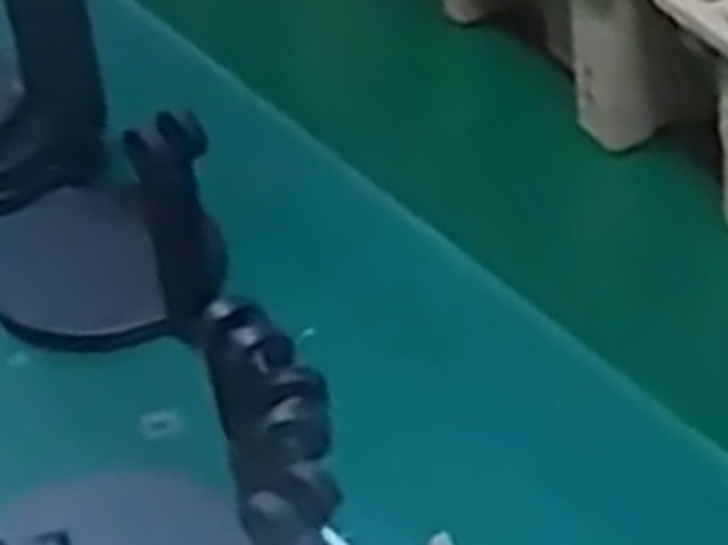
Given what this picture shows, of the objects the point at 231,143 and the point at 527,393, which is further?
the point at 231,143

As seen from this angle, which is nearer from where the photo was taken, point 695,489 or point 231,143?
point 695,489

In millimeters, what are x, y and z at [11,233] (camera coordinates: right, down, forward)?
(-155, -17, 737)

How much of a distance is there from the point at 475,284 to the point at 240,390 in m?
0.214

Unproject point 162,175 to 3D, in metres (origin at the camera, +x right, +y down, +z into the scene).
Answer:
(-0.077, -0.038, 0.635)

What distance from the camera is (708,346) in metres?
0.725

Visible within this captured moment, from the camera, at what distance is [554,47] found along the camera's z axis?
2.800 ft

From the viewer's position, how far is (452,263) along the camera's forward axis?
2.291ft

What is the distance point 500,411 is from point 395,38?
0.307m

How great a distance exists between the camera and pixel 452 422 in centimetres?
66.2

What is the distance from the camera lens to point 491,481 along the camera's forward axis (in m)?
0.640

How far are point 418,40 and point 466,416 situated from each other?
29.5cm

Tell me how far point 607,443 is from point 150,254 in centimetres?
21.6

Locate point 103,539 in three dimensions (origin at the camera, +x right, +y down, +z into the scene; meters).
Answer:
(-0.090, 0.094, 0.571)

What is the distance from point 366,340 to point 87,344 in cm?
11.7

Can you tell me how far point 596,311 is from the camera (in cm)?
76.1

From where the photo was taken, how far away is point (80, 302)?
69.4 cm

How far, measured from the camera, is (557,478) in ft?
2.050

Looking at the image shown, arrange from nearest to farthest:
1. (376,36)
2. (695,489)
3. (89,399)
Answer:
(695,489)
(89,399)
(376,36)

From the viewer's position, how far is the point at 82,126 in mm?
755

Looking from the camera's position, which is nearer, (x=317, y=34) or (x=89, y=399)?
(x=89, y=399)

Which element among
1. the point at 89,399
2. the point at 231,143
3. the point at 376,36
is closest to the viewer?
the point at 89,399

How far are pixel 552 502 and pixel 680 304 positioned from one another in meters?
0.158
